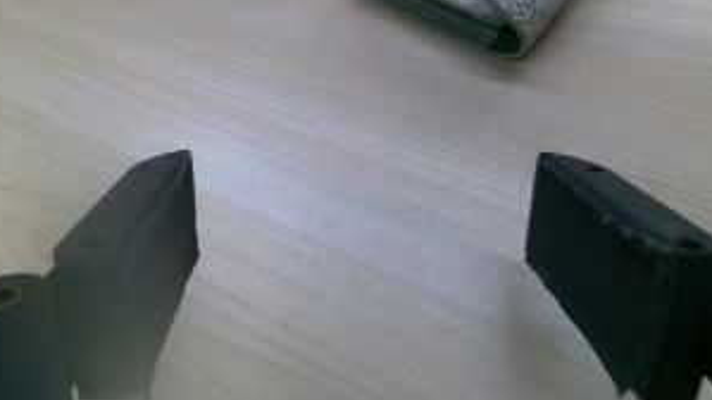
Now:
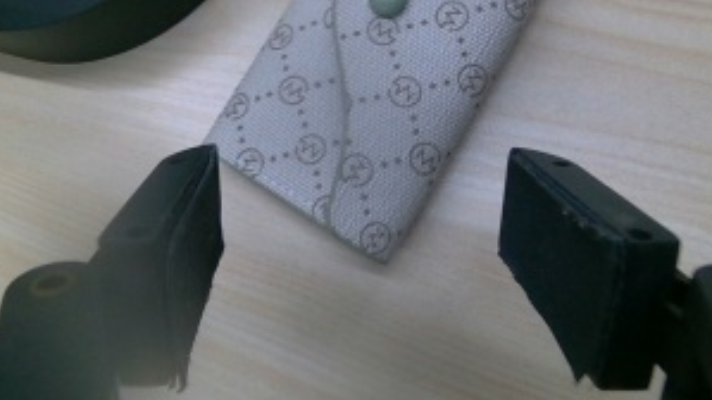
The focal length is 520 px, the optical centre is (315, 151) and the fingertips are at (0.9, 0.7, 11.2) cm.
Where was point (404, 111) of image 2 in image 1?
out of view
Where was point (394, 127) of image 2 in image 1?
out of view
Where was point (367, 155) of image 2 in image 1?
out of view
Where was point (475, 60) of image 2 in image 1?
out of view
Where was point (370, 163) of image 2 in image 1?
out of view
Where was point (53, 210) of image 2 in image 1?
[171, 34]
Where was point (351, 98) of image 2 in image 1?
out of view
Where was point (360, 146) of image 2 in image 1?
out of view
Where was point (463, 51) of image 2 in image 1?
out of view
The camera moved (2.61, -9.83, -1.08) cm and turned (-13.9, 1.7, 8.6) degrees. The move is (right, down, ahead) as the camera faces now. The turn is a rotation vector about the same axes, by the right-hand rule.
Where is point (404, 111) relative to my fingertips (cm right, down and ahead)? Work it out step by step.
In image 1: out of view, so can't triangulate
Depth by eye ~ 13.5 cm
Right of the camera = (x - centre x) * depth / focal length = (404 - 315) * 13.5 / 520 = 2.3 cm
Down from the camera = (y - centre y) * depth / focal length = (111 - 151) * 13.5 / 520 = -1.0 cm
Offset = (right, down, depth) - fingertips = (2.3, -1.0, 13.5) - (0.9, 0.7, 11.2) = (1.4, -1.7, 2.3) cm
Would the fingertips close on that exact spot? no
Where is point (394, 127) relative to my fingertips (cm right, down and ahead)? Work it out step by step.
In image 1: out of view, so can't triangulate
Depth by eye ~ 13.4 cm
Right of the camera = (x - centre x) * depth / focal length = (394 - 315) * 13.4 / 520 = 2.0 cm
Down from the camera = (y - centre y) * depth / focal length = (127 - 151) * 13.4 / 520 = -0.6 cm
Offset = (right, down, depth) - fingertips = (2.0, -0.6, 13.4) - (0.9, 0.7, 11.2) = (1.1, -1.3, 2.2) cm
Would the fingertips close on that exact spot? no
